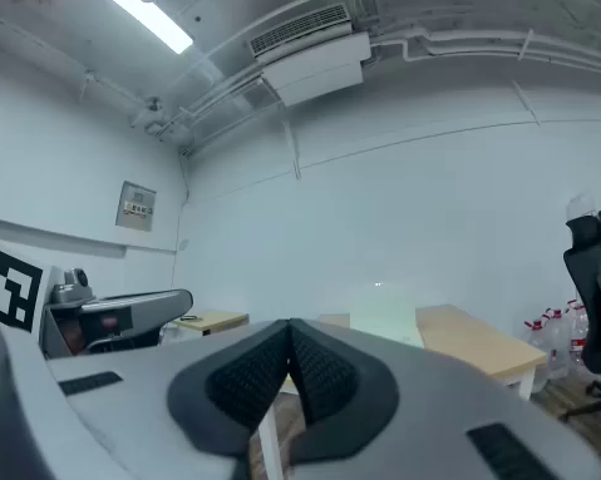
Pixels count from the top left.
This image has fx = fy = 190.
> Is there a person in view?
No, nobody is visible.
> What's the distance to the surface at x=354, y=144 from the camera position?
Around 1.70 meters.
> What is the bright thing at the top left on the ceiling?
It is a lit rectangular ceiling light.
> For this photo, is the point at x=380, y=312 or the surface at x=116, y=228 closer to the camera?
I'd say the point at x=380, y=312.
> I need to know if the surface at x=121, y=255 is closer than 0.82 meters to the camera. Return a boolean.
false
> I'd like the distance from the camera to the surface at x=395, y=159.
Close to 1.53 meters.
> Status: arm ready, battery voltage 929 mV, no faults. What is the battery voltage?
929 mV
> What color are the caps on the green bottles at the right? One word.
Clear
